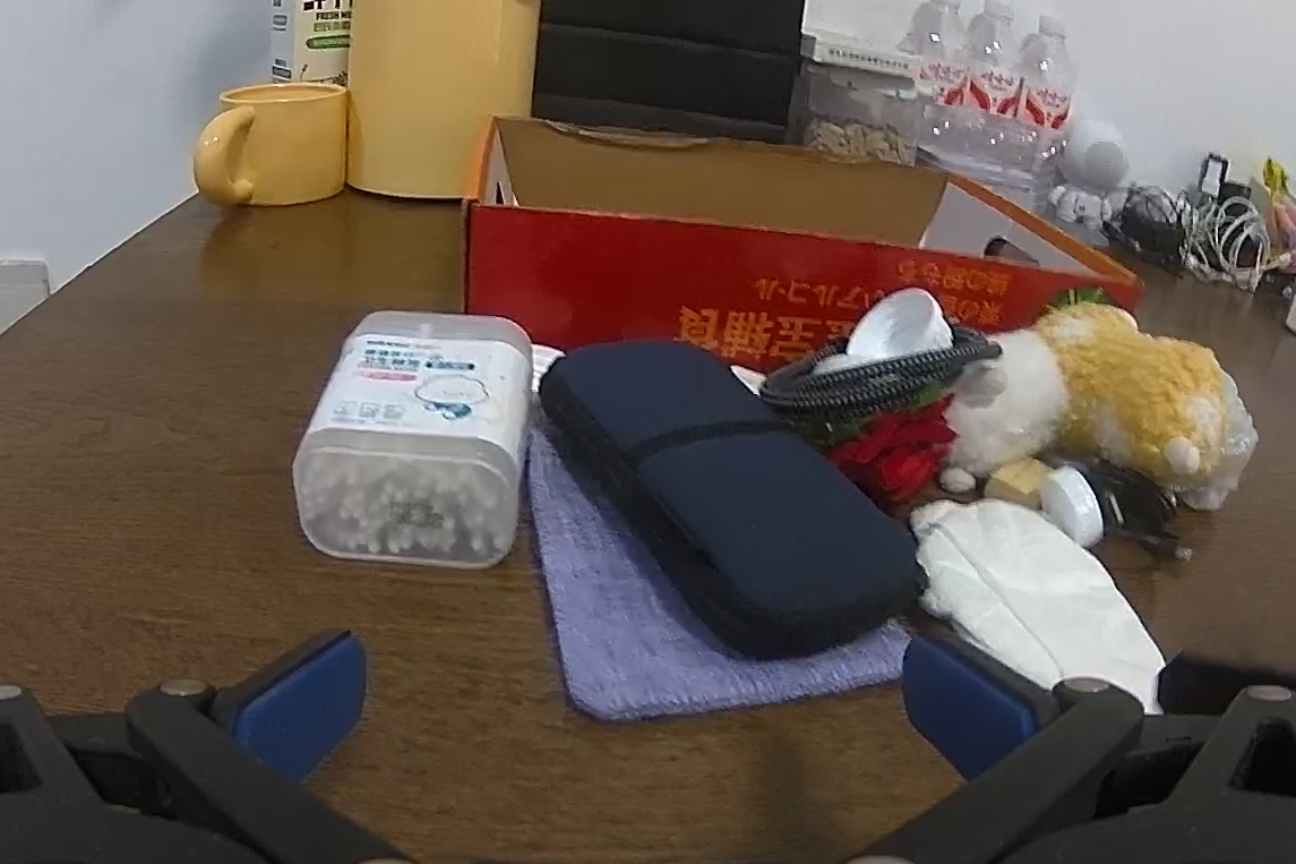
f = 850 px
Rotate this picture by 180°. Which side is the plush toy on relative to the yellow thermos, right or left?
left
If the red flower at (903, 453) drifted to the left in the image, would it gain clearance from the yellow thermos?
no
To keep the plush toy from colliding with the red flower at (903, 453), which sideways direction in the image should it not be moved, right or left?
left
